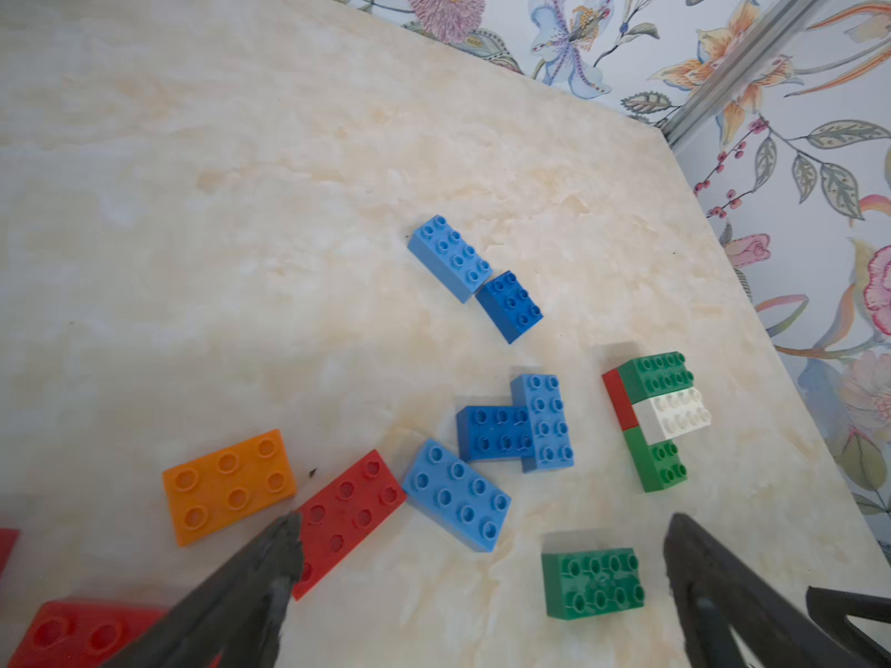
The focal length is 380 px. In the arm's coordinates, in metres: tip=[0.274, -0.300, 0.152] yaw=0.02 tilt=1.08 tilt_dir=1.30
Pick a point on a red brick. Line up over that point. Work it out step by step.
Red brick: at (348, 521)
Going straight down, the gripper lands at: (367, 553)
Offset right in the picture ≈ -0.016 m
Offset up in the picture ≈ 0.012 m
Picture right, in the arm's axes = (cos(yaw), sin(yaw)) = (cos(0.02), sin(0.02)) = (1.000, 0.020)
Picture up, in the arm's axes = (-sin(yaw), cos(yaw)) = (-0.020, 1.000)
Move = offset right × picture right + offset up × picture up = -0.016 × (1.000, 0.020) + 0.012 × (-0.020, 1.000) = (-0.016, 0.012) m
Target = tip + move = (0.274, -0.300) + (-0.016, 0.012) = (0.258, -0.288) m
Length of the move = √((-0.016)² + 0.012²) = 0.02000 m
Lined up to begin with (within 0.02 m)? 0.02000 ≥ 0.02, so no
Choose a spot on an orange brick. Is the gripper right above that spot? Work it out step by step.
Orange brick: at (229, 486)
Going straight down, the gripper lands at: (367, 553)
Offset right in the picture ≈ -0.070 m
Offset up in the picture ≈ 0.024 m
Picture right, in the arm's axes = (cos(yaw), sin(yaw)) = (cos(0.02), sin(0.02)) = (1.000, 0.020)
Picture up, in the arm's axes = (-sin(yaw), cos(yaw)) = (-0.020, 1.000)
Move = offset right × picture right + offset up × picture up = -0.070 × (1.000, 0.020) + 0.024 × (-0.020, 1.000) = (-0.070, 0.023) m
Target = tip + move = (0.274, -0.300) + (-0.070, 0.023) = (0.204, -0.277) m
Length of the move = √((-0.070)² + 0.023²) = 0.074 m
Lined up (within 0.02 m)? 0.074 ≥ 0.02, so no
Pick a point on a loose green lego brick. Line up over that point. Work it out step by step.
Loose green lego brick: at (594, 583)
Going straight down, the gripper lands at: (367, 553)
Offset right in the picture ≈ 0.133 m
Offset up in the picture ≈ -0.015 m
Picture right, in the arm's axes = (cos(yaw), sin(yaw)) = (cos(0.02), sin(0.02)) = (1.000, 0.020)
Picture up, in the arm's axes = (-sin(yaw), cos(yaw)) = (-0.020, 1.000)
Move = offset right × picture right + offset up × picture up = 0.133 × (1.000, 0.020) + (-0.015) × (-0.020, 1.000) = (0.133, -0.012) m
Target = tip + move = (0.274, -0.300) + (0.133, -0.012) = (0.407, -0.312) m
Length of the move = √(0.133² + (-0.012)²) = 0.134 m
Lined up to begin with (within 0.02 m)? 0.134 ≥ 0.02, so no
